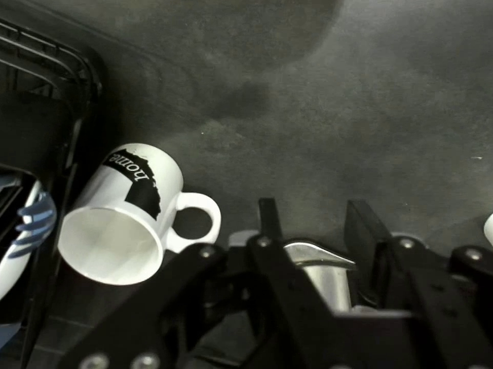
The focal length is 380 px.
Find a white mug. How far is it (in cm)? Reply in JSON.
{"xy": [116, 236], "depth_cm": 31.0}
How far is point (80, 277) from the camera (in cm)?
46.7
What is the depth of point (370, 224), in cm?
14.6
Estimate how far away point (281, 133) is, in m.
0.359
